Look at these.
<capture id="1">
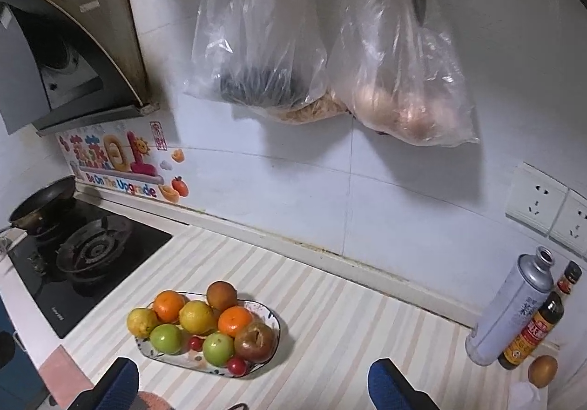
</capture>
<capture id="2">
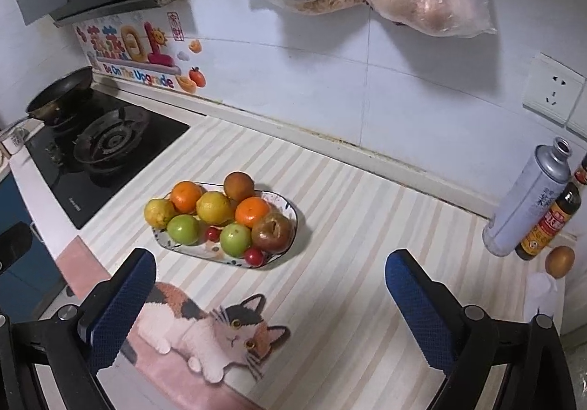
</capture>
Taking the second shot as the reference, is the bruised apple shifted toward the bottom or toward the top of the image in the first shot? toward the bottom
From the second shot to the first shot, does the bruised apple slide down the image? yes
